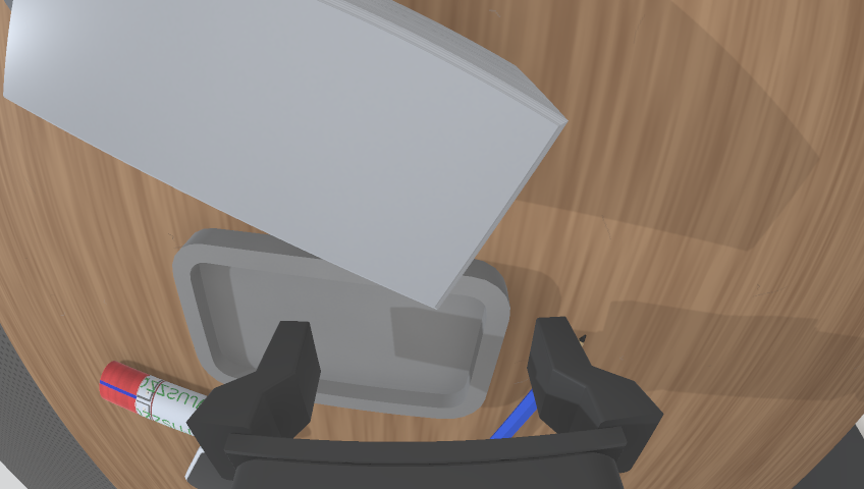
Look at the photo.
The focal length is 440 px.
the block near 299,120 vertical displacement from end effector boresight, wrist camera (inches; positive means up):
3
fingertip proximity winner the spot at 145,456 vs the battery near 149,395:
battery near 149,395
the tray near 347,322 side-to-side offset from the jaws (inches; positive means right):
-1
L/R of the block near 299,120 w.r.t. gripper:
left
camera depth of the tray near 347,322 (inches):
6
gripper lateral delta to the spot at 106,345 (inches; positive means right):
-6
jaws-to-spot at 792,337 translation (inches; use signs: + is right and up and forward):
7, -1, 0
